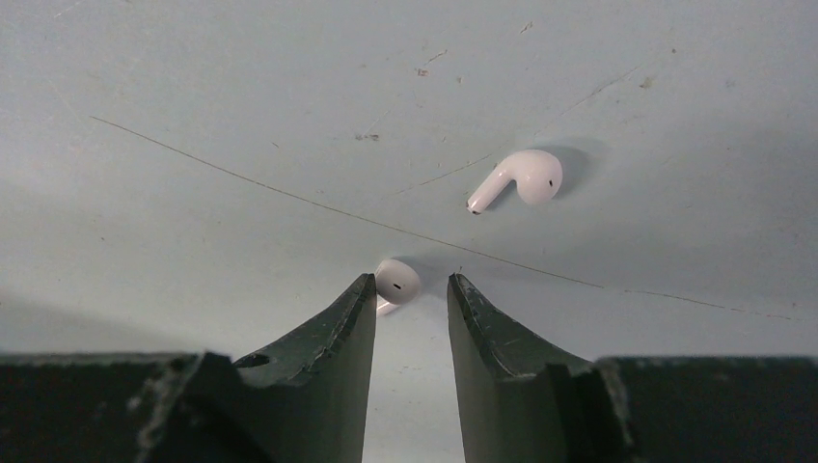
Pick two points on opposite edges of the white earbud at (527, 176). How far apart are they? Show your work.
Real size ~ 2.5 cm
Endpoints: (481, 185), (561, 171)
Apparent size = sqrt((561 - 481)**2 + (185 - 171)**2) = 81 px
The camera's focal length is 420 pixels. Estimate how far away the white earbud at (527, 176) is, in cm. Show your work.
Depth = focal length * real size / apparent size = 420 * 2.5 / 81 = 13.0 cm
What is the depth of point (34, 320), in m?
0.194
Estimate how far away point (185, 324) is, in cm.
18.6
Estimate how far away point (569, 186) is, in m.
0.136
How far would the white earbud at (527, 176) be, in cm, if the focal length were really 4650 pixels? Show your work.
Depth = focal length * real size / apparent size = 4650 * 2.5 / 81 = 143.5 cm
